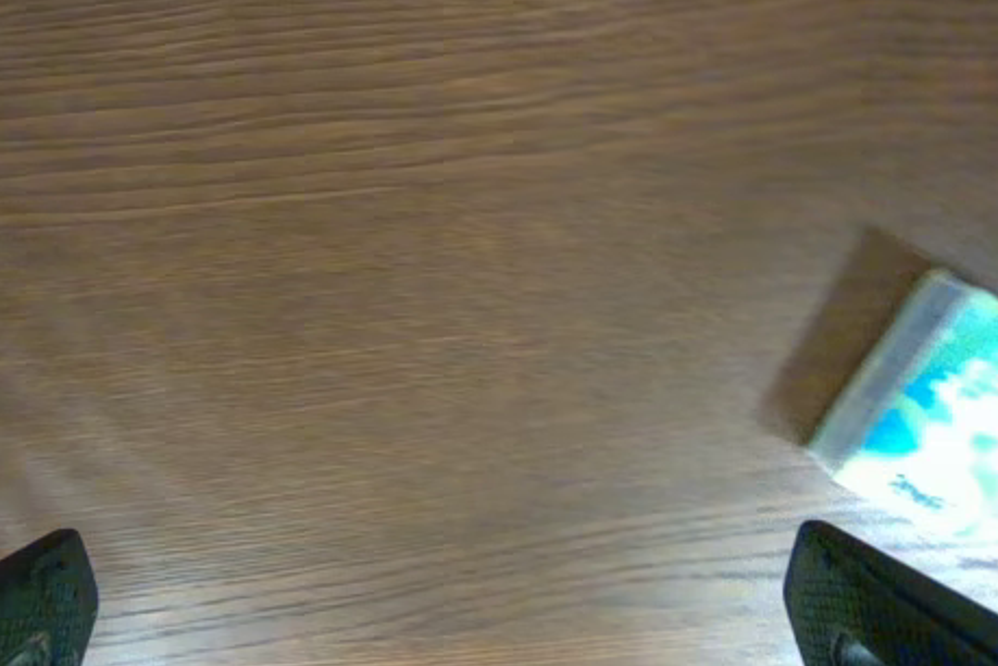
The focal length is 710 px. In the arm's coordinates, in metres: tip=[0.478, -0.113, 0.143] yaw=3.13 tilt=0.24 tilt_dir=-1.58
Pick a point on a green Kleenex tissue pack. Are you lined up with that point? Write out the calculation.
Green Kleenex tissue pack: at (972, 379)
Spot straight below the gripper: (444, 321)
Error right in the image ≈ 0.164 m
Error up in the image ≈ -0.011 m
Image right, in the arm's axes = (cos(yaw), sin(yaw)) = (cos(3.13), sin(3.13)) = (-1.000, 0.012)
Image up, in the arm's axes = (-sin(yaw), cos(yaw)) = (-0.012, -1.000)
Move = error right · image right + error up · image up = 0.164 · (-1.000, 0.012) + (-0.011) · (-0.012, -1.000) = (-0.164, 0.013) m
Target = tip + move = (0.478, -0.113) + (-0.164, 0.013) = (0.314, -0.100) m
Distance to move = √((-0.164)² + 0.013²) = 0.165 m
Lined up (within 0.02 m)? 0.165 ≥ 0.02, so no
